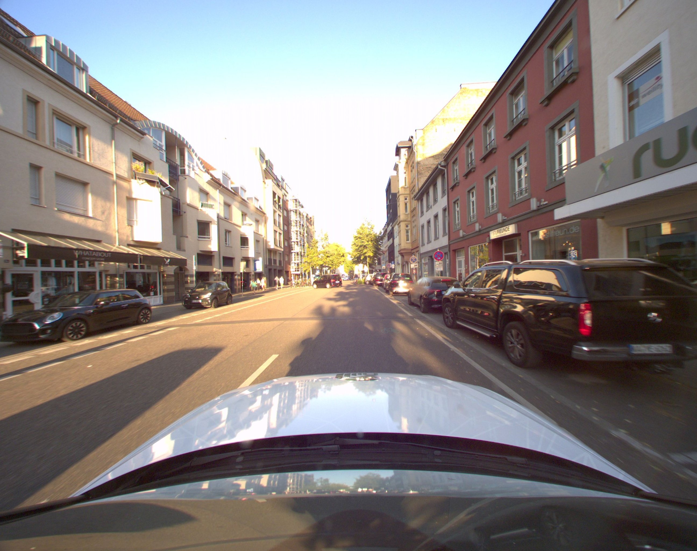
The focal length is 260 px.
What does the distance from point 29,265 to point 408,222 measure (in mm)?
31008

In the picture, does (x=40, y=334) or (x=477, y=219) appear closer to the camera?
(x=40, y=334)

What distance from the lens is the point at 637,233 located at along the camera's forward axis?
6.64 metres

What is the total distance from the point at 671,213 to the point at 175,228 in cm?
2558

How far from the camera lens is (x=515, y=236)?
40.0ft

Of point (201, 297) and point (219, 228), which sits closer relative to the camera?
point (201, 297)

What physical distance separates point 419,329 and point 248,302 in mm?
14131

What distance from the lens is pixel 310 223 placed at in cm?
7355

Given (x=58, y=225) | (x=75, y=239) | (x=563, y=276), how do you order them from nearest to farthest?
(x=563, y=276) → (x=58, y=225) → (x=75, y=239)

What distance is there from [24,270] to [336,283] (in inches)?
890

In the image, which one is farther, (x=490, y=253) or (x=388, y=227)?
(x=388, y=227)

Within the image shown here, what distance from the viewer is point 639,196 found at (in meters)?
5.09

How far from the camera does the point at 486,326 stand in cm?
551

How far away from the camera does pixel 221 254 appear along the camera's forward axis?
992 inches

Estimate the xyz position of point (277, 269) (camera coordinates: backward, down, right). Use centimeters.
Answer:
(-4253, -77, -1235)

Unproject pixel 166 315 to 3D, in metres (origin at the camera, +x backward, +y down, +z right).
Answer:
(-12.64, 1.97, -9.07)

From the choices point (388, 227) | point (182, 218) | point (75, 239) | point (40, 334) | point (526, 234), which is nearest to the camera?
point (40, 334)

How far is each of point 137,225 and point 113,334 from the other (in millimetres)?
9893

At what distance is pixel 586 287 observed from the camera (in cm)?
342

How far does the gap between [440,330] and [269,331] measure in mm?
4684

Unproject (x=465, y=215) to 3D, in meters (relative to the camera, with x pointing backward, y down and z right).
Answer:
(-16.46, -3.64, 7.08)

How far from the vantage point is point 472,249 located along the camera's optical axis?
53.1 feet

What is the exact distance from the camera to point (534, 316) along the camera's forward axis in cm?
394
